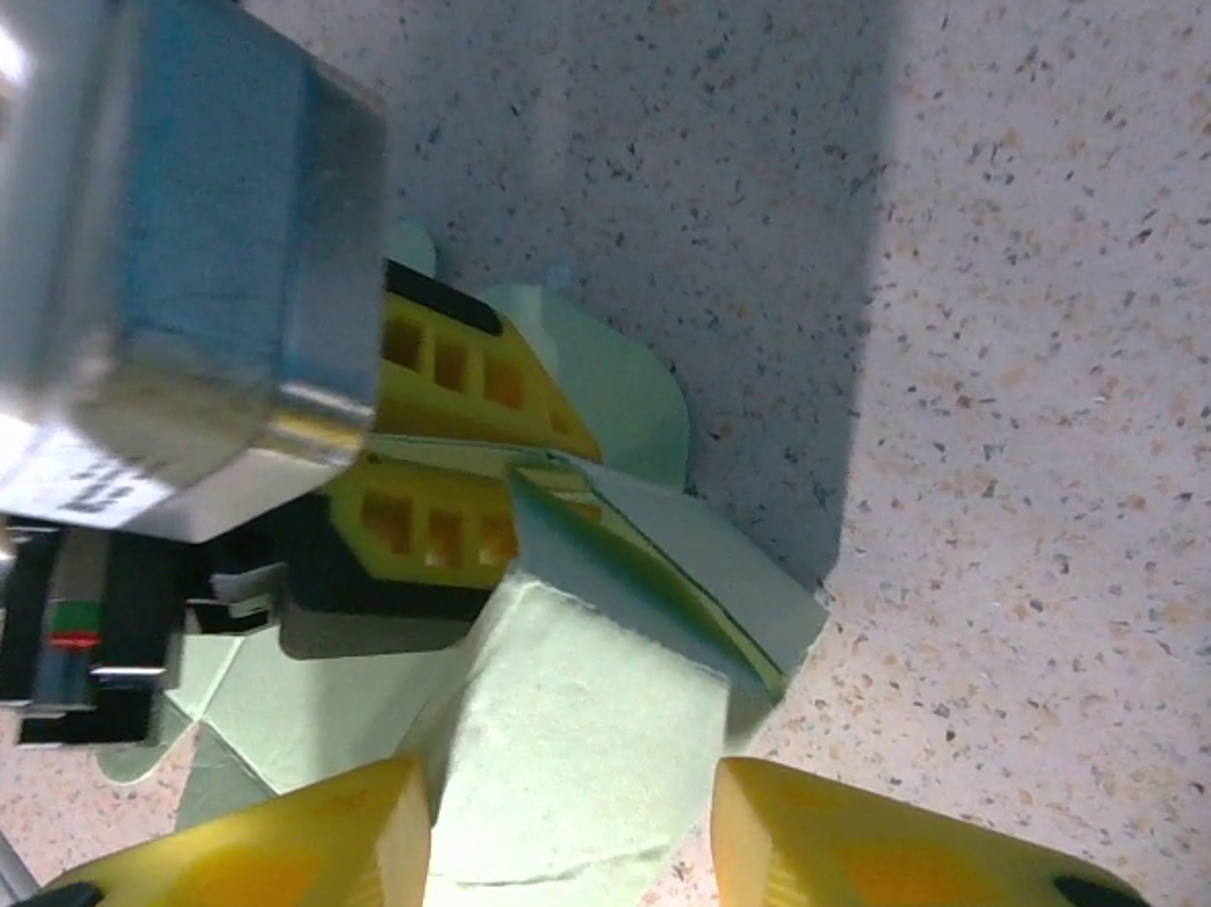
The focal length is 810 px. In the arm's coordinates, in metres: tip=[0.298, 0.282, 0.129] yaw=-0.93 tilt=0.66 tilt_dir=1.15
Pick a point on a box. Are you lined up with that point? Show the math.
Box: at (575, 719)
Going straight down, the gripper lands at: (595, 779)
Offset right in the picture ≈ -0.001 m
Offset up in the picture ≈ 0.008 m
Picture right, in the arm's axes = (cos(yaw), sin(yaw)) = (cos(-0.93), sin(-0.93)) = (0.598, -0.802)
Picture up, in the arm's axes = (-sin(yaw), cos(yaw)) = (0.802, 0.598)
Move = offset right × picture right + offset up × picture up = -0.001 × (0.598, -0.802) + 0.008 × (0.802, 0.598) = (0.006, 0.006) m
New position = tip + move = (0.298, 0.282) + (0.006, 0.006) = (0.304, 0.288) m
Distance to move = √(0.006² + 0.006²) = 0.008 m
Lined up (within 0.02 m)? 0.008 < 0.02, so yes
